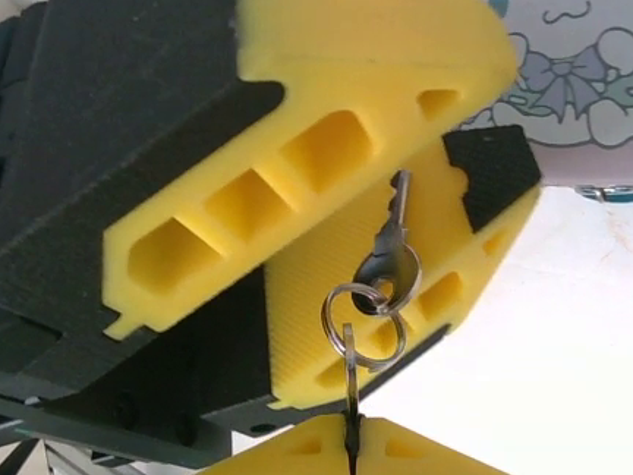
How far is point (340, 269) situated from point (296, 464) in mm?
42

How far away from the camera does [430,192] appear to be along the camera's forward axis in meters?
0.107

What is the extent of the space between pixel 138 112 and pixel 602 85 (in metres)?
0.111

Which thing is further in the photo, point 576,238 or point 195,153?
point 576,238

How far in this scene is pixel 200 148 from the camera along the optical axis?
0.202 feet

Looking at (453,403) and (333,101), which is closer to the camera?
(333,101)

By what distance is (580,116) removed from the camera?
134 mm

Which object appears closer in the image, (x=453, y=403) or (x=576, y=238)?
(x=576, y=238)

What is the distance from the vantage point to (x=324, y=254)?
11.2 cm

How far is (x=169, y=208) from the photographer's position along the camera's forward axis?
0.065 metres

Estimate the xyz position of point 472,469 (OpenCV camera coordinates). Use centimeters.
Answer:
(2.0, 2.9, 7.2)

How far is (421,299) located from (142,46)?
6.7 centimetres

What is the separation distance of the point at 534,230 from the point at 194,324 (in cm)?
15.4

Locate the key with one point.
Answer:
(350, 395)

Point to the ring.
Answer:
(355, 332)

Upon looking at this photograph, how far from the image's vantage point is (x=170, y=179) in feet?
0.206

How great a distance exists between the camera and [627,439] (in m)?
0.211

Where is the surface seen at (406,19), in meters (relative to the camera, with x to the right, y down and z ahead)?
(0.011, -0.027, 0.070)

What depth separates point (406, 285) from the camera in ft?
0.325
